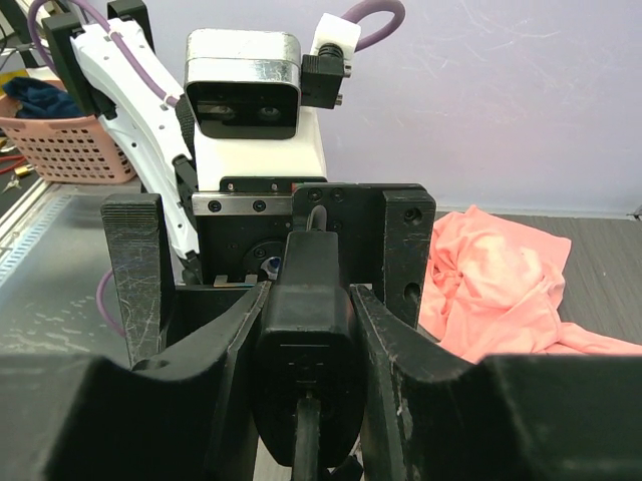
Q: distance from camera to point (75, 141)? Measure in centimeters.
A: Roughly 78cm
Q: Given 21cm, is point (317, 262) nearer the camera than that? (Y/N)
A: Y
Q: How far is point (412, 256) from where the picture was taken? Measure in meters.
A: Roughly 0.16m
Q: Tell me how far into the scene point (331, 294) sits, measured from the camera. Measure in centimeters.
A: Roughly 10cm
